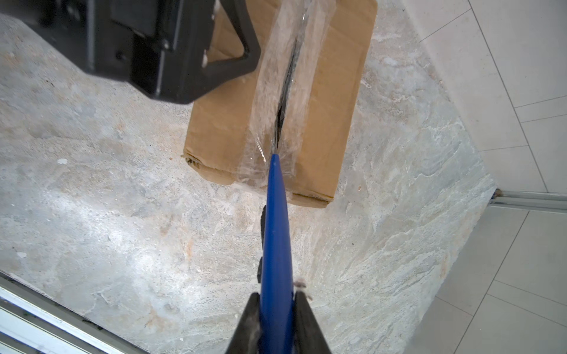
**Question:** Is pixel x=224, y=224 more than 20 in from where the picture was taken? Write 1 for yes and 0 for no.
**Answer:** 0

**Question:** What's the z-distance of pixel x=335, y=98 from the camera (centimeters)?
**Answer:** About 17.0 cm.

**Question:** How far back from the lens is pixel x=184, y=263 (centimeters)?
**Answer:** About 29.0 cm.

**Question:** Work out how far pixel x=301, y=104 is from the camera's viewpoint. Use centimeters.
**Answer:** About 16.2 cm.

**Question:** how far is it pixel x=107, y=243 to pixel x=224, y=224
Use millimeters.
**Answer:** About 149 mm.

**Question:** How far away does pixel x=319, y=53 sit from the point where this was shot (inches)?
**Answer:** About 6.4 in.

